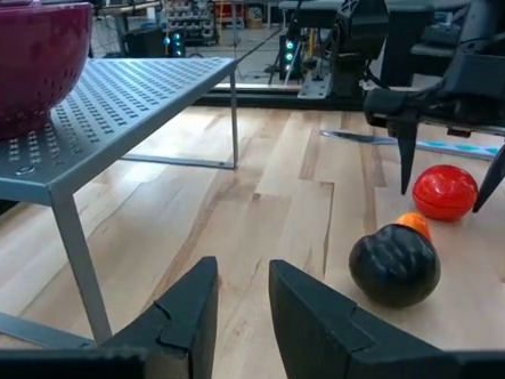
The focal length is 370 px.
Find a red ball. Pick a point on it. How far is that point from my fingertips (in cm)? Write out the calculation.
Where the fingertips would meet: pixel (243, 273), depth ≈ 11.0 cm
Red ball: pixel (446, 186), depth ≈ 34.0 cm
Forward = object depth - fingertip depth = 34.0 - 11.0 = 23.0 cm
Right of the fingertips ≈ 21.0 cm
Down from the fingertips ≈ -4.0 cm
Total distance = √(forward² + right² + down²) = √(23.0² + 21.0² + (-4.0)²) = 31.4 cm
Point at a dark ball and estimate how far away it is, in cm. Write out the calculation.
Position in the image: (392, 260)
Opposite edges: (358, 286), (433, 248)
Apparent size = √((433 - 358)² + (286 - 248)²) = 84 px
Physical size ≈ 5.6 cm
Distance from the camera = focal length × physical size / apparent size = 370 × 5.6 / 84 = 24.7 cm
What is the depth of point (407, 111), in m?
0.370
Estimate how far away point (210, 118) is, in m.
0.673
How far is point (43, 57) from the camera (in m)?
0.200
